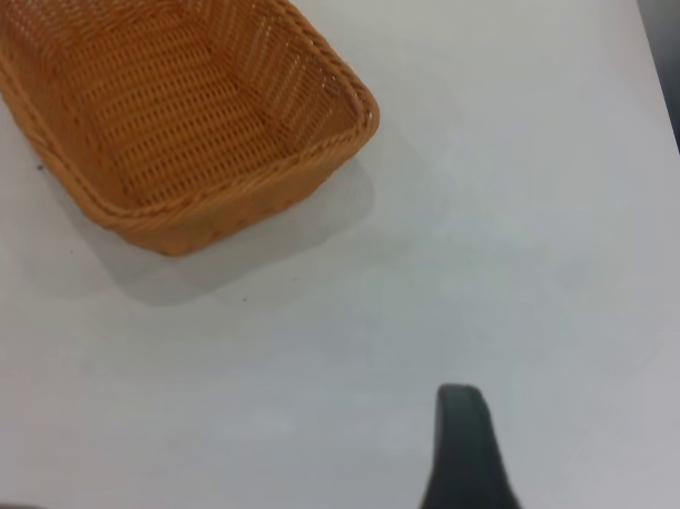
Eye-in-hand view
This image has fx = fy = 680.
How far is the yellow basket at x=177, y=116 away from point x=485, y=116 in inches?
~10.2 inches

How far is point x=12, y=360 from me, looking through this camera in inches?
~17.3 inches

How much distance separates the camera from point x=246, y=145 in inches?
~21.0 inches

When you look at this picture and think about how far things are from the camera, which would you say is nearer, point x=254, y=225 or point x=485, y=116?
Point x=254, y=225

